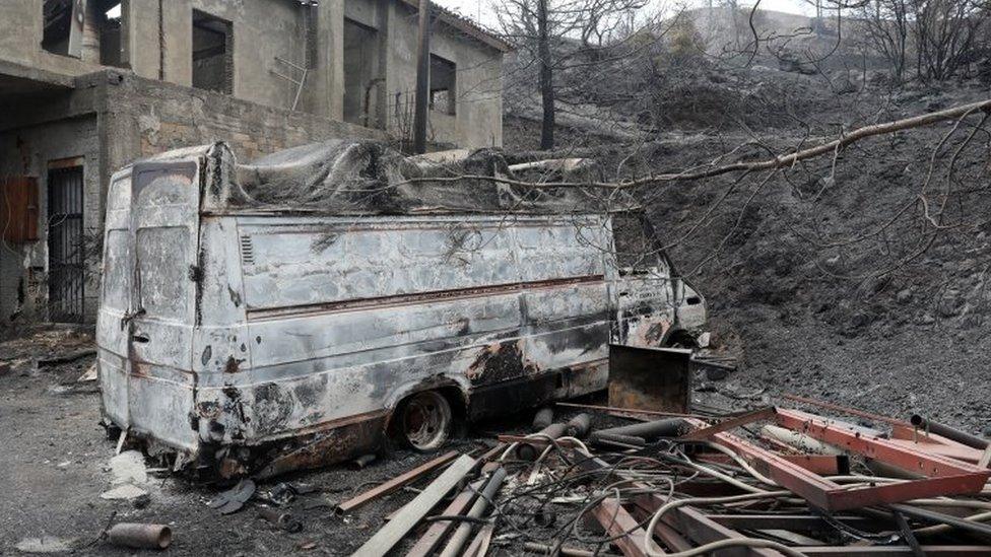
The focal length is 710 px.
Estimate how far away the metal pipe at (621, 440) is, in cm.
515.2
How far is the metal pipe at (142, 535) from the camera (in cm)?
405.5
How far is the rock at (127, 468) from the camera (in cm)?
523.0
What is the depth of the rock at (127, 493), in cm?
491.0
